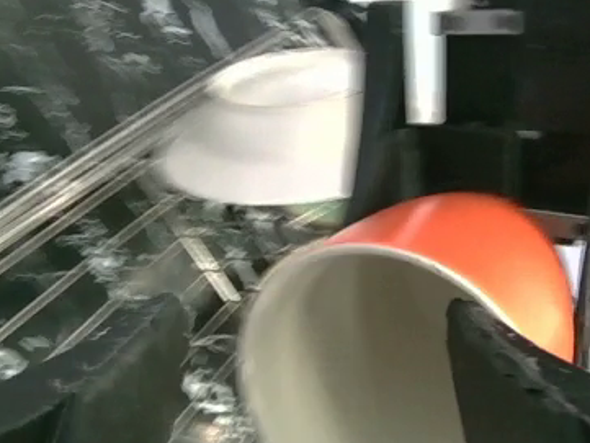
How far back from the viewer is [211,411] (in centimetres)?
47.1

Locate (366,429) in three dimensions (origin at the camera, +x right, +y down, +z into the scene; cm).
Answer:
(2.1, 6.1, 18.6)

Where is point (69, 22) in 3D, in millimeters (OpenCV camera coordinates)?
(-166, -147, 478)

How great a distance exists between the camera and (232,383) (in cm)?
49.1

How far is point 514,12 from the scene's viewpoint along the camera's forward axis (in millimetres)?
228

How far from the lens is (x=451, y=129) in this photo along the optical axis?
0.248m

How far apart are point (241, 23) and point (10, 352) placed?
372 mm

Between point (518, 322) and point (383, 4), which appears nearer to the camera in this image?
point (518, 322)

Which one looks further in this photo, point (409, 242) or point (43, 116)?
point (43, 116)

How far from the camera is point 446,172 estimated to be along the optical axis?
25.3cm

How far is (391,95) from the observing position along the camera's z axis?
0.238 metres

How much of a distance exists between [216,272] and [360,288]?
327 mm

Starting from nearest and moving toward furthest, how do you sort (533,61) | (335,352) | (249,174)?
1. (335,352)
2. (533,61)
3. (249,174)

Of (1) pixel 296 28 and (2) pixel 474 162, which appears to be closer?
(2) pixel 474 162

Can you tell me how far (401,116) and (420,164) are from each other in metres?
0.025

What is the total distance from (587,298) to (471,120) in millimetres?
94

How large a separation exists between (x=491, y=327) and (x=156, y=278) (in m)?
0.376

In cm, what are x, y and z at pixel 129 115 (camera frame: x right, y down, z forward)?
(-12.6, -8.1, 49.4)

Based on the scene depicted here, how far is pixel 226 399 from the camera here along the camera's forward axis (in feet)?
1.584

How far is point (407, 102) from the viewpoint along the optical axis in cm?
24.6

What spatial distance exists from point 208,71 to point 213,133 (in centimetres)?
16.5

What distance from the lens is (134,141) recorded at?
0.489 metres

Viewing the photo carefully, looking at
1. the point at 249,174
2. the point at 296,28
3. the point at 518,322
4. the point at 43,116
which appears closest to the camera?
the point at 518,322
